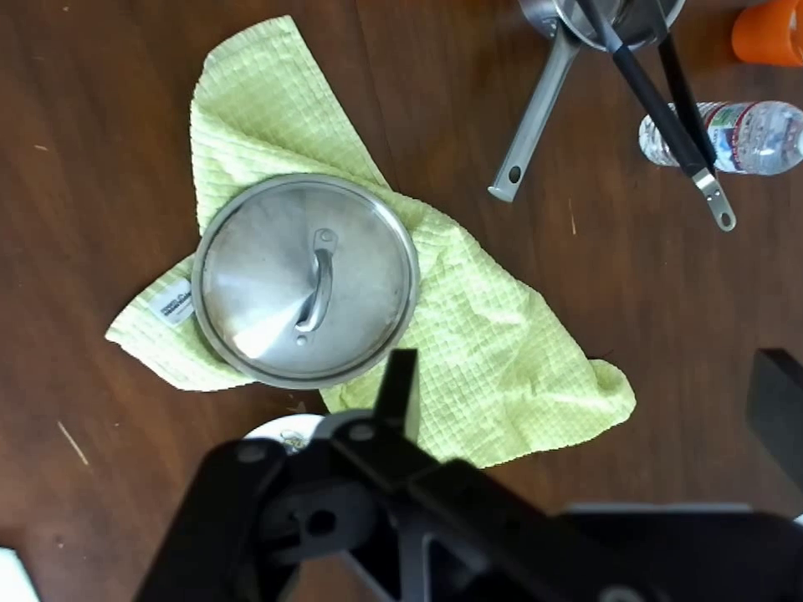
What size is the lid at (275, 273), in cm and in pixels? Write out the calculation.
True size ≈ 18.7 cm
Edges: (196, 255), (413, 307)
Size in the image = sqrt((413 - 196)^2 + (307 - 255)^2) = 223 px
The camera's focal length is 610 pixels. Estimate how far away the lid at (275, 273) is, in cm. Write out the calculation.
Distance from the camera = focal length * true size / size in the image = 610 * 18.7 / 223 = 51.2 cm
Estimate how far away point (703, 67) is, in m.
0.671
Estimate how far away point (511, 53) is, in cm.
57.1
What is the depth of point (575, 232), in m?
0.655
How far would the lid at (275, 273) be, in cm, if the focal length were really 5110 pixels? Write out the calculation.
Distance from the camera = focal length * true size / size in the image = 5110 * 18.7 / 223 = 428.5 cm
